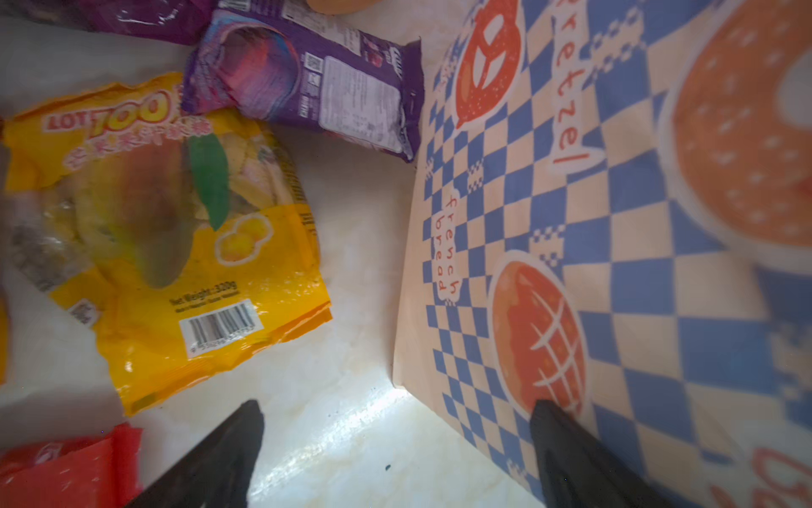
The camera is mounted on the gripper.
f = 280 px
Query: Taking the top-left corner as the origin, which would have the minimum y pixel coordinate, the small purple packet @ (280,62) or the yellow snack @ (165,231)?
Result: the small purple packet
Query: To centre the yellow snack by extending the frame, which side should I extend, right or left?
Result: left
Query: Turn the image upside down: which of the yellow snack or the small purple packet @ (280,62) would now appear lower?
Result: the small purple packet
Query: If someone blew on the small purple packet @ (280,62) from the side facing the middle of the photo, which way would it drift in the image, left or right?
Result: left
